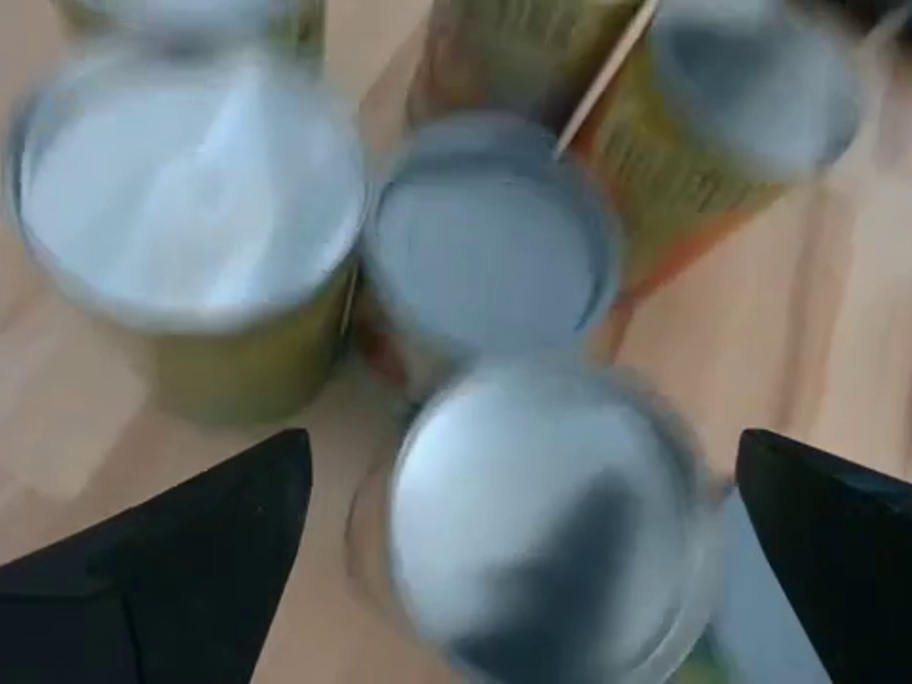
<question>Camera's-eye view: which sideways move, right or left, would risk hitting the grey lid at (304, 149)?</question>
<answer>Left</answer>
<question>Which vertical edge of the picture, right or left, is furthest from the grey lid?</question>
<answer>Right</answer>
